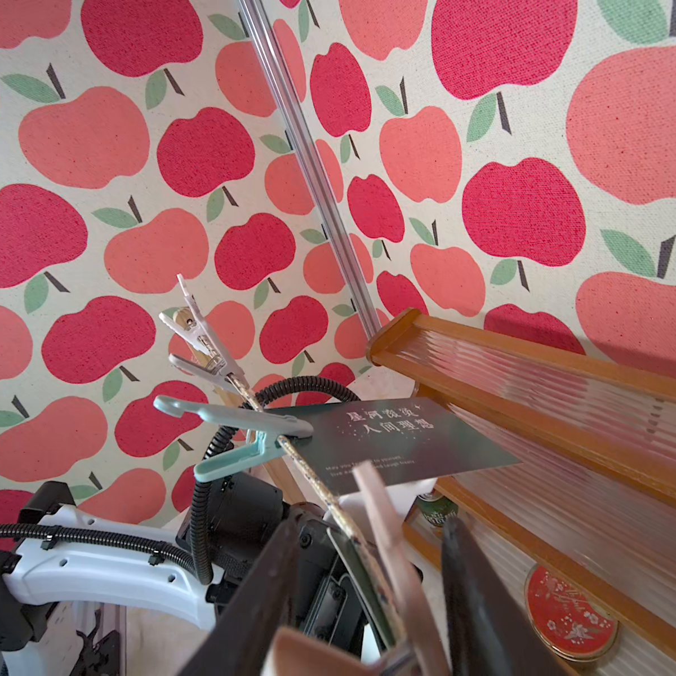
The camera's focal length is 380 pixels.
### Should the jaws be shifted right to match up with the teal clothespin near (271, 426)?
No

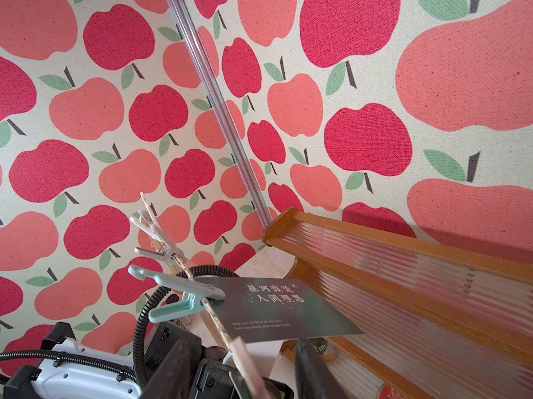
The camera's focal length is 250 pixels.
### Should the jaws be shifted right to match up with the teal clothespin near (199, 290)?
No

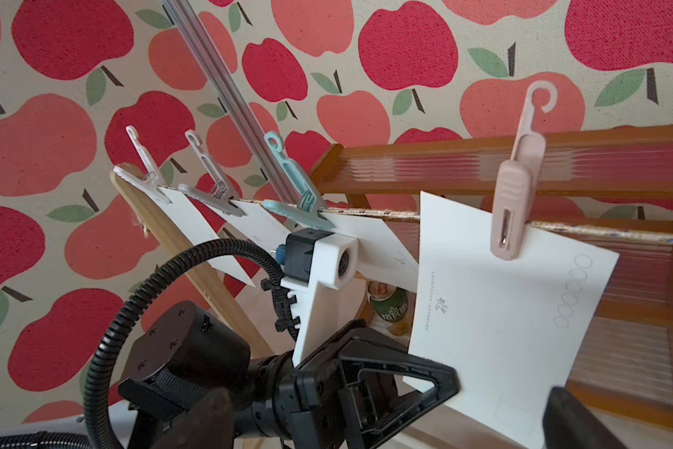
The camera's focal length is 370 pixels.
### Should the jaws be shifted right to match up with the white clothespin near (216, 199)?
No

